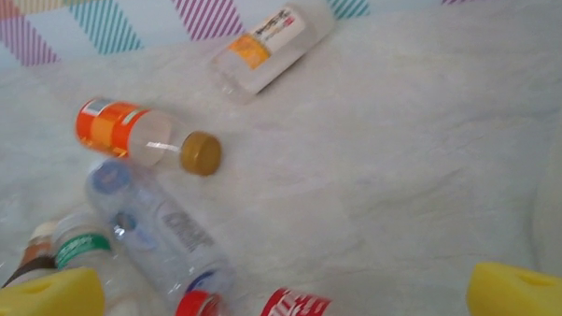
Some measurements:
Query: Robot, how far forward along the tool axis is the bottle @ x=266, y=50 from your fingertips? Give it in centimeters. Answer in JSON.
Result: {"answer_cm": 31.7}
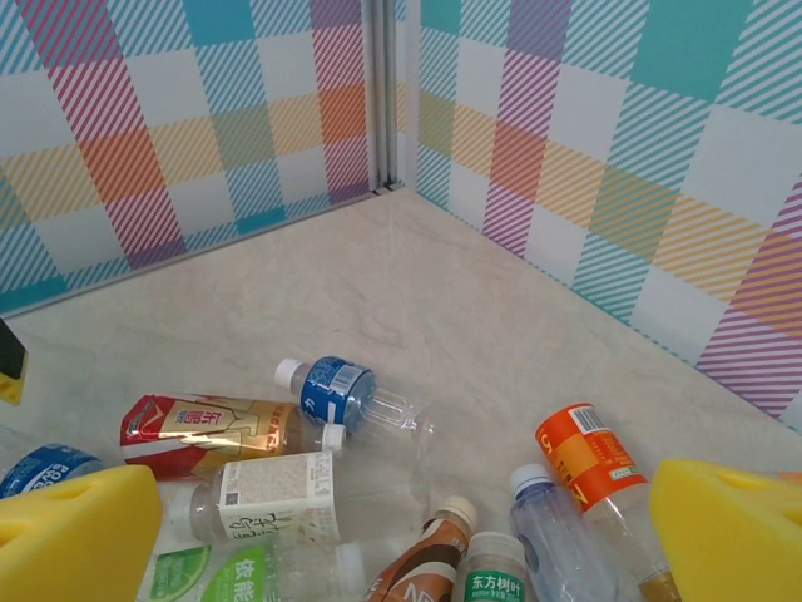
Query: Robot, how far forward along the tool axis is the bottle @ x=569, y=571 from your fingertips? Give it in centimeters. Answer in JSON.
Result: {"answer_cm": 14.9}
